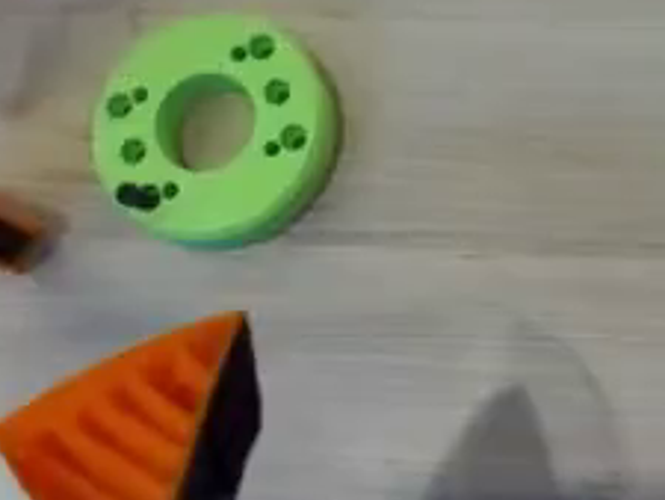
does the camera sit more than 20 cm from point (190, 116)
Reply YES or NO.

YES

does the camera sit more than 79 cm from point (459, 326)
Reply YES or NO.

NO

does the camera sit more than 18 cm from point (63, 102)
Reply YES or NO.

YES

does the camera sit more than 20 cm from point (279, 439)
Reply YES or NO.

YES

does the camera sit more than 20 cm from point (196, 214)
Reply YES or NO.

YES

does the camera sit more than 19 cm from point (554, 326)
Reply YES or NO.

YES

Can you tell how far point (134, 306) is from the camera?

about 42 cm

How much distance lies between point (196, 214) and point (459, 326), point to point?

about 10 cm

